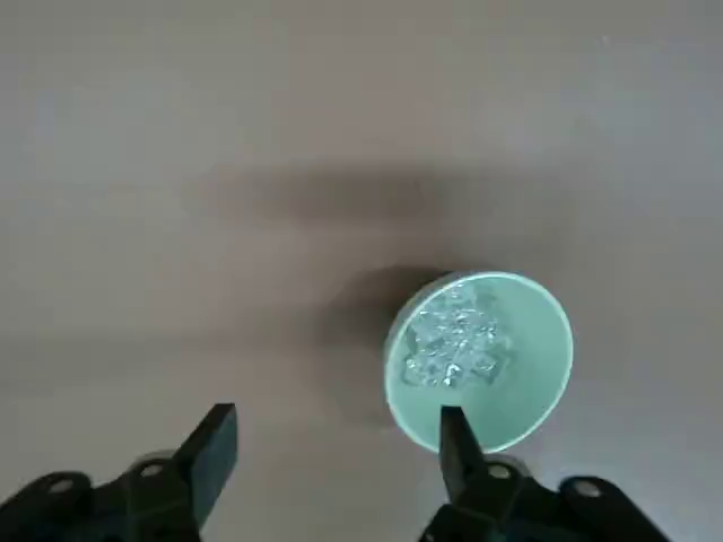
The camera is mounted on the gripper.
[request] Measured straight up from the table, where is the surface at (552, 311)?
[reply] 5.8 cm
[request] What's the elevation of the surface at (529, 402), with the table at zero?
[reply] 5.5 cm
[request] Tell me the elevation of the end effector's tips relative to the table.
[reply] 13.3 cm
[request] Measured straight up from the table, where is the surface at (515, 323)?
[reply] 3.5 cm
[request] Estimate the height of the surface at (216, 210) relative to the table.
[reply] 0.0 cm
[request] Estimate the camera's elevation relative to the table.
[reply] 27.3 cm
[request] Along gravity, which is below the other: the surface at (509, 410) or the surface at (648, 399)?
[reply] the surface at (648, 399)
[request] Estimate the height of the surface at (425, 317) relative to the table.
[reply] 1.9 cm
